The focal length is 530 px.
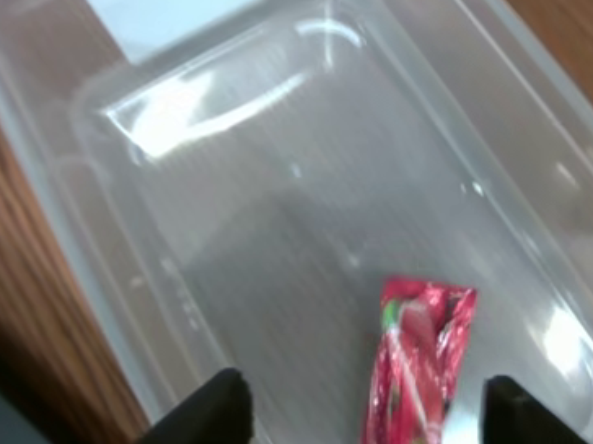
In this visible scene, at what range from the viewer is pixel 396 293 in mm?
266

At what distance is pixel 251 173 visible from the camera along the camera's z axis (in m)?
0.30

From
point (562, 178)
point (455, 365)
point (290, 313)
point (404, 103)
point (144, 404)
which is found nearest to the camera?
point (144, 404)

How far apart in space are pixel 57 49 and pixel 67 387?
0.570ft

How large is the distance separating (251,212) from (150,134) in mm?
75

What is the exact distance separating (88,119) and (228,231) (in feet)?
0.34

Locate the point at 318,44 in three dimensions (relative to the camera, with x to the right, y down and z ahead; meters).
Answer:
(0.014, -0.109, 0.323)

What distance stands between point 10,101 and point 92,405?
15.2 cm

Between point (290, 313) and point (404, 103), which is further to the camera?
point (404, 103)

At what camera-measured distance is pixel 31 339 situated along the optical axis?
0.29 m

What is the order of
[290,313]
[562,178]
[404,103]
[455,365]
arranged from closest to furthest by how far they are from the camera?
[562,178] → [455,365] → [290,313] → [404,103]

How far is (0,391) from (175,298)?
9.2 cm

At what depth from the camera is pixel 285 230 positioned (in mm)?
295

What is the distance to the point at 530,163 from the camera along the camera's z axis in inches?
9.54

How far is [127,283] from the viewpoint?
293mm

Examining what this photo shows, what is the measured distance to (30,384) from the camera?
0.942 feet

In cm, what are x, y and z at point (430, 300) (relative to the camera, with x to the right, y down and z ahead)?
(6.7, 3.9, 25.6)

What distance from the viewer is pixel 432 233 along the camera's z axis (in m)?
0.29

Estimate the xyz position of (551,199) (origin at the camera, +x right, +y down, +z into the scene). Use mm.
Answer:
(123, -11, 241)

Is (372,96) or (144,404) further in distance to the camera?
(372,96)

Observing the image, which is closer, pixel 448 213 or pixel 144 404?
pixel 144 404

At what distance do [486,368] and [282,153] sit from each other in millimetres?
162

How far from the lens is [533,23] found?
317mm
